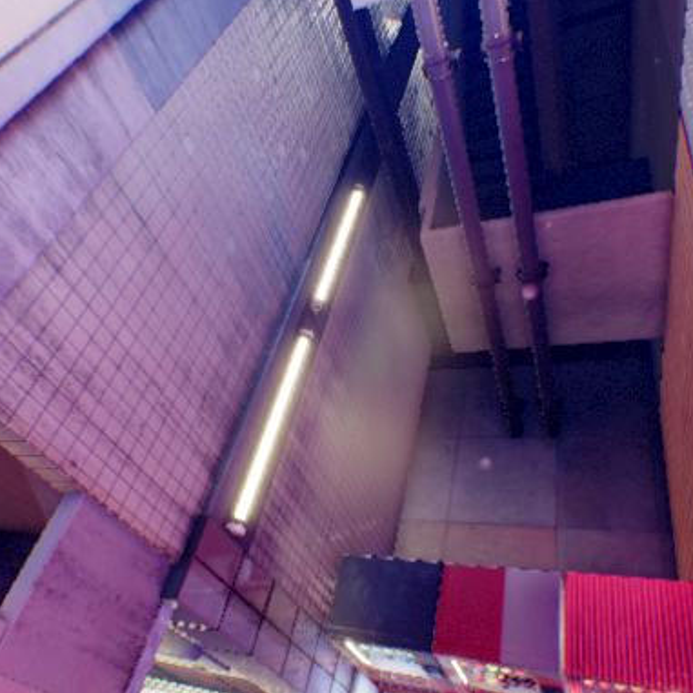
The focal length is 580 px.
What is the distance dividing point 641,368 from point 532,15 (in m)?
5.20

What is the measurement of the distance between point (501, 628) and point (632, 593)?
46.5 inches

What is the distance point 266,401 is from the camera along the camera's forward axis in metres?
5.21

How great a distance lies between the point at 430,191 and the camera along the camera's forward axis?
7.98 metres

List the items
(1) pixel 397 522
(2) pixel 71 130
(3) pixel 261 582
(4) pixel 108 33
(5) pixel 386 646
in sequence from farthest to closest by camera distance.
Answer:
(1) pixel 397 522, (5) pixel 386 646, (3) pixel 261 582, (4) pixel 108 33, (2) pixel 71 130

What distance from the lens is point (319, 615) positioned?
19.7 ft

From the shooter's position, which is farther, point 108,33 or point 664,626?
point 664,626

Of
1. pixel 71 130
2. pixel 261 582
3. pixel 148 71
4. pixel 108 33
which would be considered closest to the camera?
pixel 71 130

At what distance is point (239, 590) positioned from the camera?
14.8 ft

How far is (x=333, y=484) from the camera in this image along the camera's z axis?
6616 mm

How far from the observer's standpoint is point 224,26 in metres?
5.27

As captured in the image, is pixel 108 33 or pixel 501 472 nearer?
pixel 108 33

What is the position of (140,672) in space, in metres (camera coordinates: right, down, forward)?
(-1.39, 2.21, 3.67)

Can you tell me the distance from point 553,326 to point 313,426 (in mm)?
3663

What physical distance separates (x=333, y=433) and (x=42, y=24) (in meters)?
4.63

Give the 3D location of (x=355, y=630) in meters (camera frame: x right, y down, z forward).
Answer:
(0.08, 2.87, 5.61)

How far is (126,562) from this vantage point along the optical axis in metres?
3.65

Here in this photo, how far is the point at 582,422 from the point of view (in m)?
8.89

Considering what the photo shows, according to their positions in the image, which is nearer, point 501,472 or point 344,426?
point 344,426

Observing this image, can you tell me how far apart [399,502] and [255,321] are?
4.59 meters

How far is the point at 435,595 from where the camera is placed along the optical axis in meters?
5.61

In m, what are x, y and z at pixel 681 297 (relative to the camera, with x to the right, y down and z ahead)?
(3.22, -0.43, 5.86)

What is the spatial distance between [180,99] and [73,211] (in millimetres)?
1597
